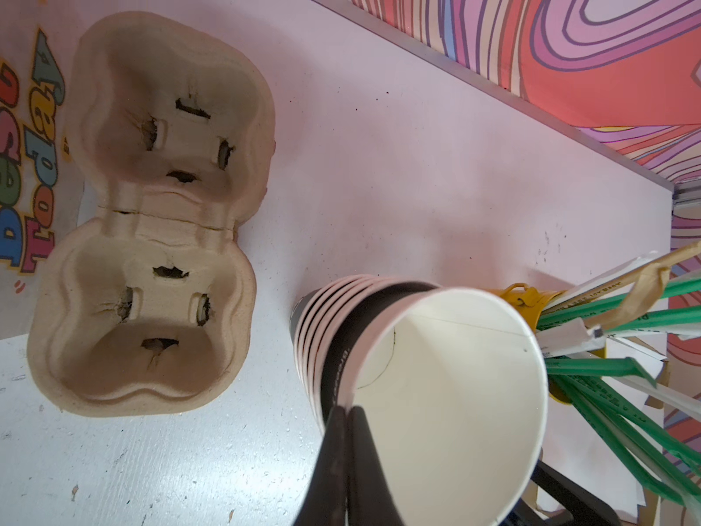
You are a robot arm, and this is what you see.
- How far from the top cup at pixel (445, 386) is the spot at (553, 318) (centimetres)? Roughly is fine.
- 16 cm.
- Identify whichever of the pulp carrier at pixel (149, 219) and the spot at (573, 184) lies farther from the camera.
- The spot at (573, 184).
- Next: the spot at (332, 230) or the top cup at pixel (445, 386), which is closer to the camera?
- The top cup at pixel (445, 386).
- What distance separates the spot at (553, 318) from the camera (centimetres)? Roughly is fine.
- 26 cm.
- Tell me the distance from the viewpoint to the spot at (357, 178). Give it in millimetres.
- 327 mm.
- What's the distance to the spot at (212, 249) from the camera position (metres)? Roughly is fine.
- 0.19 m.
